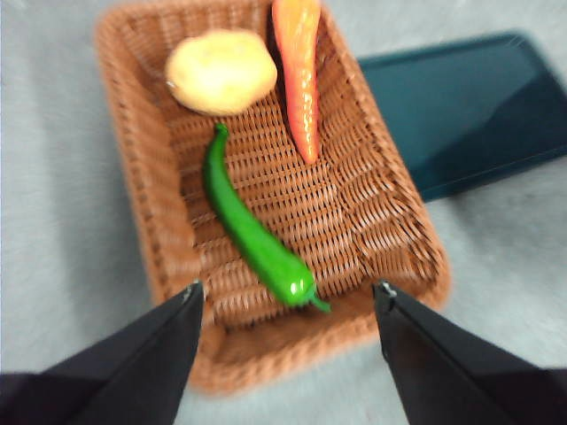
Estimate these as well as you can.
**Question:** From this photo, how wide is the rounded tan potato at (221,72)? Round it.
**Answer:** ~0.08 meters

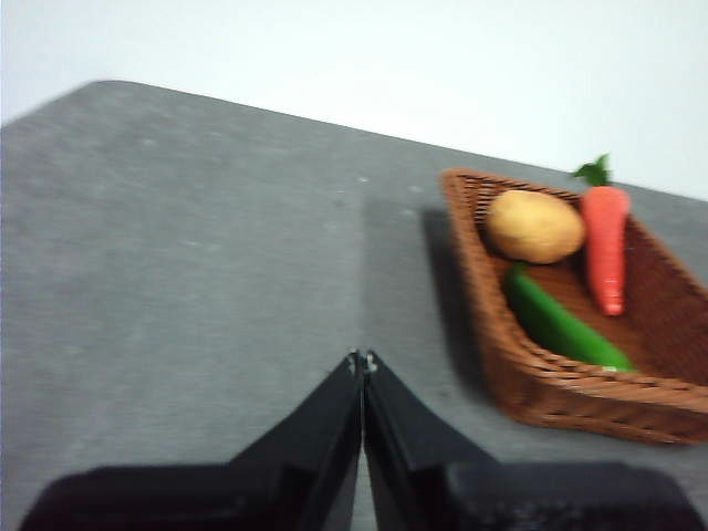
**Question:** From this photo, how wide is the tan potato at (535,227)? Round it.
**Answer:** ~0.06 meters

